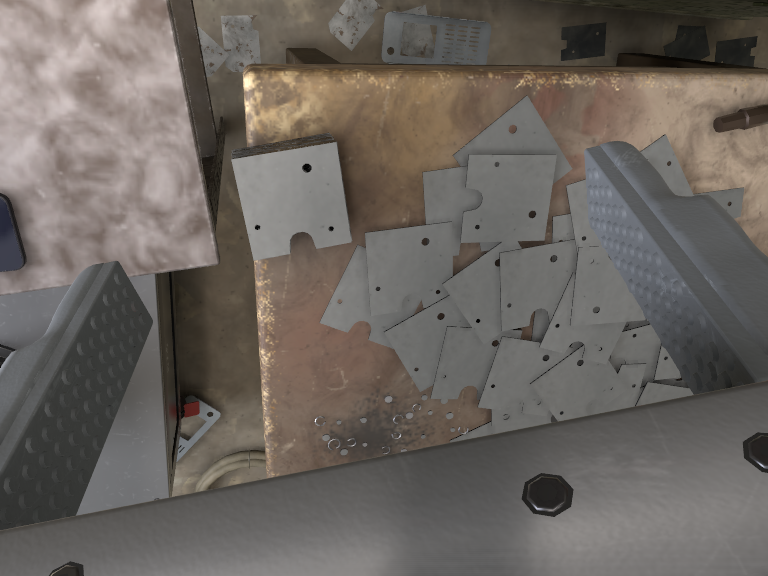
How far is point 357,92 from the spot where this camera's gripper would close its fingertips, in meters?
0.297

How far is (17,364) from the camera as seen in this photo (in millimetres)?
126

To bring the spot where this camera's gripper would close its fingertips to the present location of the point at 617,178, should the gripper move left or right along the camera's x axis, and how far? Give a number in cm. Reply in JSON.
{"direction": "right", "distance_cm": 5.4}

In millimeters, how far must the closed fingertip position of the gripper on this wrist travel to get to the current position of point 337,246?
315

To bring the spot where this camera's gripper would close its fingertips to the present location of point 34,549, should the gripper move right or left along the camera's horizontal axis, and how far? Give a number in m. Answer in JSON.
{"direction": "left", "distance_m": 0.031}

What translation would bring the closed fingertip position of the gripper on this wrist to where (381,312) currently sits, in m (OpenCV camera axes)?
(0.006, 0.030, 0.339)

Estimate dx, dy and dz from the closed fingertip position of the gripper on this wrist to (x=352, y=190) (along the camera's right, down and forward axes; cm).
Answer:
(-1.5, -5.7, 29.9)

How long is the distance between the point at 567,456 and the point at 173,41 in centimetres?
52.7

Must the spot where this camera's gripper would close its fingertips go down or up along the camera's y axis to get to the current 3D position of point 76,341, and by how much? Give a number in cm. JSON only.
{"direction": "down", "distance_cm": 2.2}

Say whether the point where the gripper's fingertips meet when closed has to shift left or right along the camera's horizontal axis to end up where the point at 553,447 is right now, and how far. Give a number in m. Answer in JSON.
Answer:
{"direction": "right", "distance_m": 0.025}

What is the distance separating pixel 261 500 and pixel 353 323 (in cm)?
42.5

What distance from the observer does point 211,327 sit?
4.245 feet

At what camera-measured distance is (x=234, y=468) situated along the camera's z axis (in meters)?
1.408

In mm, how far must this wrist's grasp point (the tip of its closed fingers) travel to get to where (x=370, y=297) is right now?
332

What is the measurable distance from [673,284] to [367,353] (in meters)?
0.414

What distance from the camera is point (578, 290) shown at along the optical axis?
51.6 centimetres

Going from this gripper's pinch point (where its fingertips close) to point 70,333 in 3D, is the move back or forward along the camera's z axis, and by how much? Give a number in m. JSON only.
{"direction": "back", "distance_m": 0.022}

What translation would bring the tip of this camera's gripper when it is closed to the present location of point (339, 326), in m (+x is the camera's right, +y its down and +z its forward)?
(-0.027, 0.041, 0.338)

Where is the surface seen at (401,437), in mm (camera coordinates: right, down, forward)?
(15, 128, 547)

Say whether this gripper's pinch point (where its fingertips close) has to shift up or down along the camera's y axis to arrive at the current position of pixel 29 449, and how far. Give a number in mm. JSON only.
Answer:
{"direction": "down", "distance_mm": 39}
